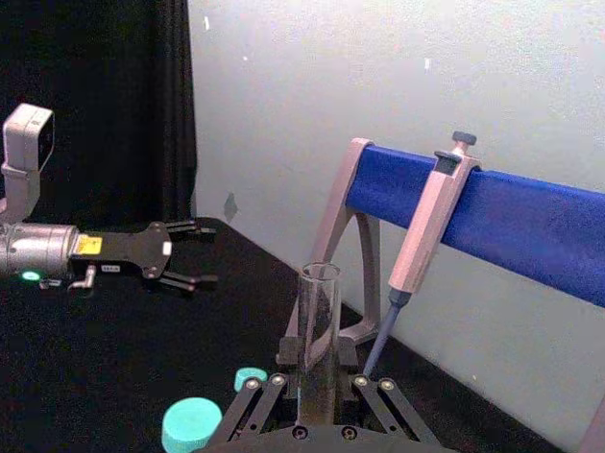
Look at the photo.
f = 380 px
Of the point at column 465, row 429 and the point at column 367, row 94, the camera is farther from the point at column 367, row 94.
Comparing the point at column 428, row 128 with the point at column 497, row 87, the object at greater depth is the point at column 428, row 128.
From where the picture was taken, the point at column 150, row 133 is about 38.5 in away.
